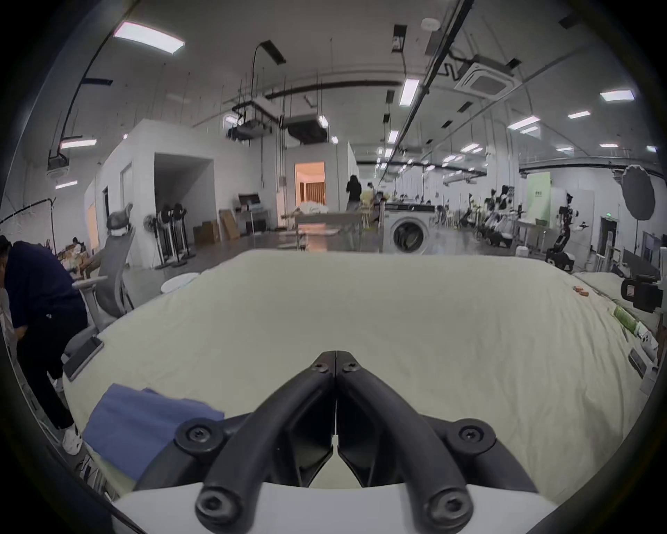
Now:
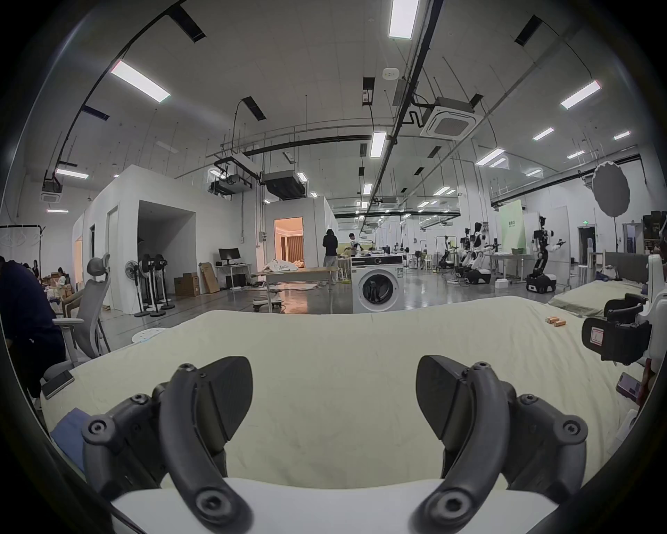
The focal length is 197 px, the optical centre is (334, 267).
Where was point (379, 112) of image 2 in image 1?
[410, 60]
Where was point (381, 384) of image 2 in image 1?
[455, 315]
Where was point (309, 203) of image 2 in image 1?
[331, 148]
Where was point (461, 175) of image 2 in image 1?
[491, 135]
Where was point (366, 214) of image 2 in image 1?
[388, 162]
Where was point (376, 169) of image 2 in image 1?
[403, 117]
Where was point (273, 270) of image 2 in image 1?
[303, 212]
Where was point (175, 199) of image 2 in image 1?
[191, 148]
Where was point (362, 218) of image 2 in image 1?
[384, 166]
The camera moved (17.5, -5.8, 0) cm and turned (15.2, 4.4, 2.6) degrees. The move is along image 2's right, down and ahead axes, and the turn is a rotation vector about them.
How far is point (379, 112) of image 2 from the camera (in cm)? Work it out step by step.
Match in image 1: (410, 60)
Lens distortion: too large to triangulate
Estimated depth ≈ 476.8 cm
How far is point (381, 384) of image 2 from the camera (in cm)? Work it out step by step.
Match in image 1: (455, 315)
Lens distortion: too large to triangulate
Estimated depth ≈ 41.2 cm
